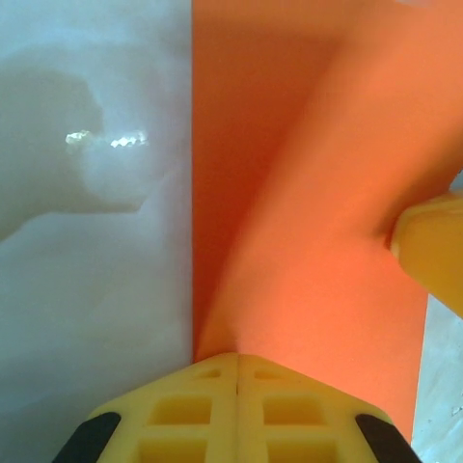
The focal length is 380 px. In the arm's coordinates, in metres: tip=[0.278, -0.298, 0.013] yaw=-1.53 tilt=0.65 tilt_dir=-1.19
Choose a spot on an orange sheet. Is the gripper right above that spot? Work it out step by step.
Orange sheet: pixel (306, 291)
Going straight down, the gripper lands at: (236, 372)
Error right in the picture ≈ 0.020 m
Error up in the picture ≈ 0.018 m
Picture right, in the arm's axes = (cos(yaw), sin(yaw)) = (cos(-1.53), sin(-1.53)) = (0.041, -0.999)
Picture up, in the arm's axes = (-sin(yaw), cos(yaw)) = (0.999, 0.041)
Move = error right * picture right + error up * picture up = 0.020 * (0.041, -0.999) + 0.018 * (0.999, 0.041) = (0.019, -0.019) m
Target = tip + move = (0.278, -0.298) + (0.019, -0.019) = (0.297, -0.317) m
Length of the move = sqrt(0.019^2 + (-0.019)^2) = 0.027 m
Lined up (within 0.02 m)? 0.027 >= 0.02, so no
